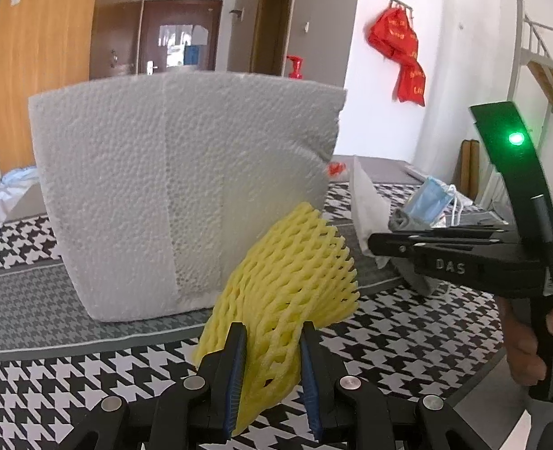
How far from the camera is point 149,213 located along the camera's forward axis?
0.14m

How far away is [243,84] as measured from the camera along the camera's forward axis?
125mm

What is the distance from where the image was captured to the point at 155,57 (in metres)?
2.86

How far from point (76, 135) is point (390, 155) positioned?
1851mm

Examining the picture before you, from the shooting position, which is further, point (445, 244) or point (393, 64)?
point (393, 64)

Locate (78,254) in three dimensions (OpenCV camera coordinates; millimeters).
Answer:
(-116, 14, 132)

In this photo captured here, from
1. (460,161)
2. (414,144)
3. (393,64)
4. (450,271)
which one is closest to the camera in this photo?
(450,271)

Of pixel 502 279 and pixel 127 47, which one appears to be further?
pixel 127 47

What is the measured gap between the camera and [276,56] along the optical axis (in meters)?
2.17

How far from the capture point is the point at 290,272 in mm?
126

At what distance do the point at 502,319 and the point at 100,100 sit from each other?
26.0 cm

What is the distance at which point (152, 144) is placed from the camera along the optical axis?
0.400 ft

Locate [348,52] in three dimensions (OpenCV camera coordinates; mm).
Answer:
(383, -940, 1243)

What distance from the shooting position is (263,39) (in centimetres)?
229.3

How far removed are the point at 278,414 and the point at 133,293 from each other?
120mm

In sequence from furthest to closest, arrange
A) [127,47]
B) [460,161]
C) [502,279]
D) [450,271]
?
[127,47] → [460,161] → [450,271] → [502,279]

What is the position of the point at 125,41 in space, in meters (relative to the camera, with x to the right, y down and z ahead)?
(-1.626, -2.110, 2.234)

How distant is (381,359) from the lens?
6.84 inches

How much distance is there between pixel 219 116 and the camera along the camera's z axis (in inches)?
5.06

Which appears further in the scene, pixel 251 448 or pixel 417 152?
pixel 417 152

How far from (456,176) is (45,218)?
2.69 m

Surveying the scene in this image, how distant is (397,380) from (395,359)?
0.063 feet

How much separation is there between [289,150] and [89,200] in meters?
0.11
